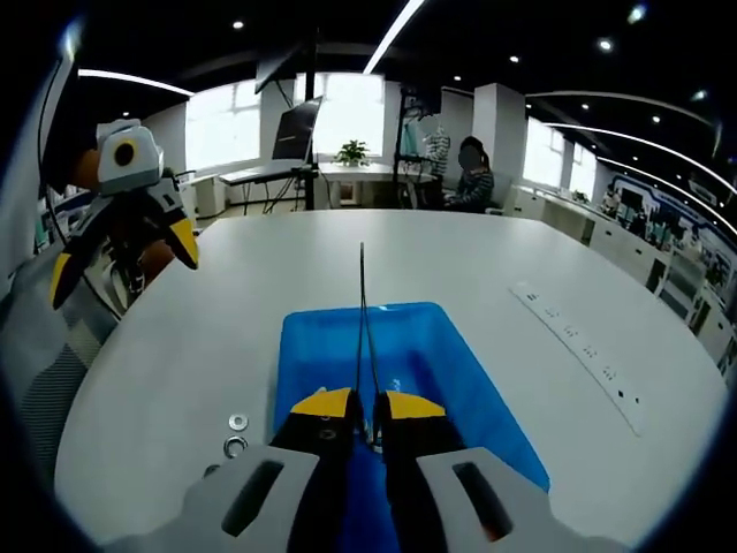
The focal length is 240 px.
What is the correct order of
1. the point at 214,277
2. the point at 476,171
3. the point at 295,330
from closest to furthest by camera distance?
the point at 295,330
the point at 214,277
the point at 476,171

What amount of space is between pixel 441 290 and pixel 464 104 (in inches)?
187.57

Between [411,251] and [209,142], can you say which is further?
[209,142]

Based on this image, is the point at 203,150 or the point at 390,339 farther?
the point at 203,150

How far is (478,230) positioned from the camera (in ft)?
1.844

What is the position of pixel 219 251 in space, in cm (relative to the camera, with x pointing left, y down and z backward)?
(28.5, -5.6, -39.5)

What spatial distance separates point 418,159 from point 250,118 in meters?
3.560

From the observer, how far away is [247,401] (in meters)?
0.154

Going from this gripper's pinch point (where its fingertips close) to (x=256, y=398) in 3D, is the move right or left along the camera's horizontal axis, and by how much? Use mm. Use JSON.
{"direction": "left", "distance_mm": 92}

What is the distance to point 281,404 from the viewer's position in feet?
0.356

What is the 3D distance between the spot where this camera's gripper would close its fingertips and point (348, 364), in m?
0.070

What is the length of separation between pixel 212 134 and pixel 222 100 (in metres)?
0.677

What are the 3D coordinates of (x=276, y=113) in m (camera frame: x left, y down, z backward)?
(1.624, -2.925, -3.278)

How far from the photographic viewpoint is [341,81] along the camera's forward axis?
3.069m

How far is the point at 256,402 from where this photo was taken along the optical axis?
0.506 ft

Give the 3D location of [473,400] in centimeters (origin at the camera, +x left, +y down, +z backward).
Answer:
(-6.5, 7.5, -12.9)

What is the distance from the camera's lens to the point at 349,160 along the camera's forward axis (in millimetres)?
2752

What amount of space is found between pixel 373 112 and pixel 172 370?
4.442 meters

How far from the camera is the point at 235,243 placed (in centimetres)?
42.6

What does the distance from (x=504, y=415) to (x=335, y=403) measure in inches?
3.55

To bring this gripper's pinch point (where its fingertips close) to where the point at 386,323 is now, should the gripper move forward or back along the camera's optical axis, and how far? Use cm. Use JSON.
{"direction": "forward", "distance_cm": 6.4}

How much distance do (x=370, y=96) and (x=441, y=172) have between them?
2477 mm

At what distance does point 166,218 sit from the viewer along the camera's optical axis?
14.7 centimetres

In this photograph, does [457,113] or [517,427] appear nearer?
[517,427]

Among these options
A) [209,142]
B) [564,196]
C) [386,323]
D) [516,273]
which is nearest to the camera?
[386,323]

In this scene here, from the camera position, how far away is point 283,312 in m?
0.254

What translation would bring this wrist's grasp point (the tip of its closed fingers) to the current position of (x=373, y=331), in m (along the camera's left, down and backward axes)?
(0.001, -0.022, -0.064)
